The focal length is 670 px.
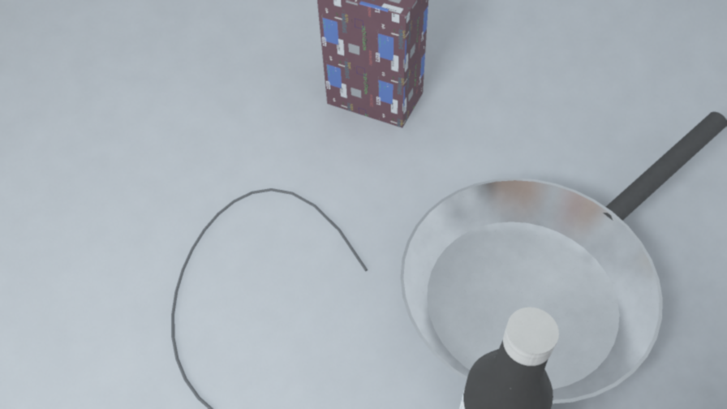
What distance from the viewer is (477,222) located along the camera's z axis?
28.08 inches

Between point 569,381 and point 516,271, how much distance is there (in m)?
0.120

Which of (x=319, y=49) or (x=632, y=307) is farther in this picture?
(x=319, y=49)

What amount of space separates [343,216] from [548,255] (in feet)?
0.717

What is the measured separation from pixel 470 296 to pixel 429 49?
14.61 inches

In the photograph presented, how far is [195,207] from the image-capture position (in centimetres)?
74.6

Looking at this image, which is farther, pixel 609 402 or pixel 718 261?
pixel 718 261

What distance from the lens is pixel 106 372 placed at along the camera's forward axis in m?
0.633

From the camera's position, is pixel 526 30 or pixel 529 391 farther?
pixel 526 30

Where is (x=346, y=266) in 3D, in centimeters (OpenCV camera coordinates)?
(-1.8, 6.4, 69.6)

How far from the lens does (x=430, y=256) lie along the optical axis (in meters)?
0.684

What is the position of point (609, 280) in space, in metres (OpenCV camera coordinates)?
(0.246, 0.076, 0.674)

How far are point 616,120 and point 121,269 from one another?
1.930 feet

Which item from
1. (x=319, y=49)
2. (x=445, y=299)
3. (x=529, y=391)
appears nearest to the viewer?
(x=529, y=391)

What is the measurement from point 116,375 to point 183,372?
0.064m

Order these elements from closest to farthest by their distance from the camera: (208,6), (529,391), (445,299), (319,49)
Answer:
(529,391) → (445,299) → (319,49) → (208,6)

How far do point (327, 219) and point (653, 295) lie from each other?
1.087 feet

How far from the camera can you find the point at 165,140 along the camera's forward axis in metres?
0.807

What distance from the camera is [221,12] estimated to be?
0.949m

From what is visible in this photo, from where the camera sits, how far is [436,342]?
0.618m

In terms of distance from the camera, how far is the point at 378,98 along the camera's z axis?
2.581 ft

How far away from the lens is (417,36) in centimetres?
73.8

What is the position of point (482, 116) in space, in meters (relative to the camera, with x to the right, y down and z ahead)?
(0.144, -0.107, 0.817)
